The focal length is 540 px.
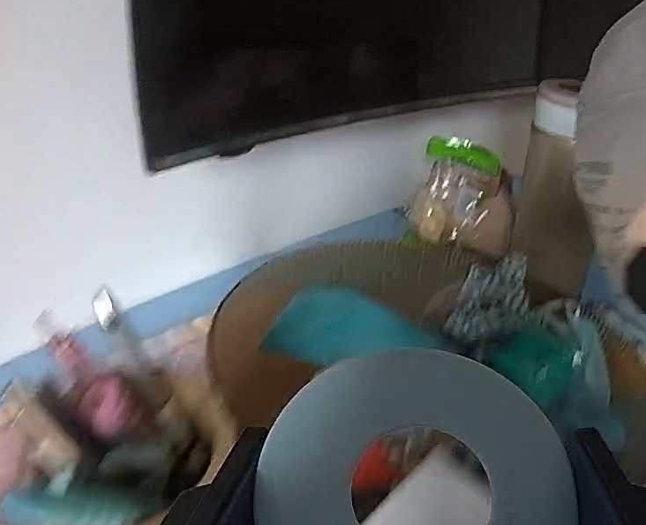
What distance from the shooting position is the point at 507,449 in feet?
0.330

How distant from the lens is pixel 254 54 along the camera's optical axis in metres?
0.326

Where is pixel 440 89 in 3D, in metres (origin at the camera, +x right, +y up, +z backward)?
(0.093, 0.144, -0.426)

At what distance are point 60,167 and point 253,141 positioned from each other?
0.157 m

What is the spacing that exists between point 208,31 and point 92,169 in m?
0.157

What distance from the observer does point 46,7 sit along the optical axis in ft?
1.039

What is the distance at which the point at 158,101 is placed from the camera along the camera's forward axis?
12.11 inches

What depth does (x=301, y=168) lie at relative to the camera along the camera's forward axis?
1.678 feet

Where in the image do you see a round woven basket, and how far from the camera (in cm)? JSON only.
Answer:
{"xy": [335, 273], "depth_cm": 38.6}

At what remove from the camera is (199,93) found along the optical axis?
32.0 centimetres

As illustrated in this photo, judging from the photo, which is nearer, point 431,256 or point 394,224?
point 431,256

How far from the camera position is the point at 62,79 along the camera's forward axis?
0.349m

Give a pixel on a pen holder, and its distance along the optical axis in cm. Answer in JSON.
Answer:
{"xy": [106, 423], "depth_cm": 18.3}

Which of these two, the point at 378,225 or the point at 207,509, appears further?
the point at 378,225

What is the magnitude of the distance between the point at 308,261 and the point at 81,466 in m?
0.246

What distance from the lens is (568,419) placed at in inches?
10.98

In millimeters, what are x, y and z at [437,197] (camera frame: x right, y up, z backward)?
(106, 62, -498)

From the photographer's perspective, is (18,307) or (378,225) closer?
(18,307)

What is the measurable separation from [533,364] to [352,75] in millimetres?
233
